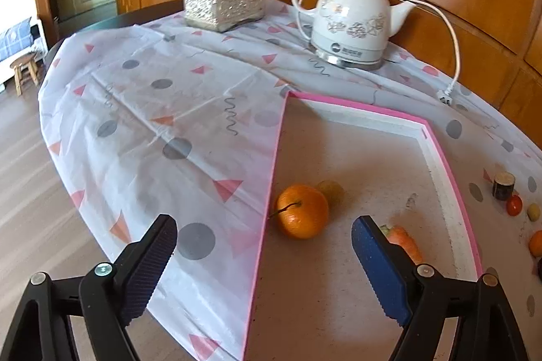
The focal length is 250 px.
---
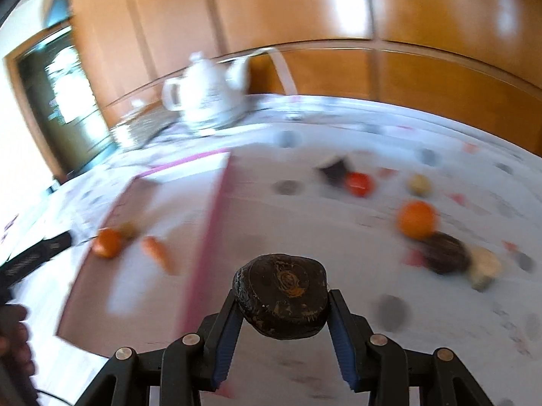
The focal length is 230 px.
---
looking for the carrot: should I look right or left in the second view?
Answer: left
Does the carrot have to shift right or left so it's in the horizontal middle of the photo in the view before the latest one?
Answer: left
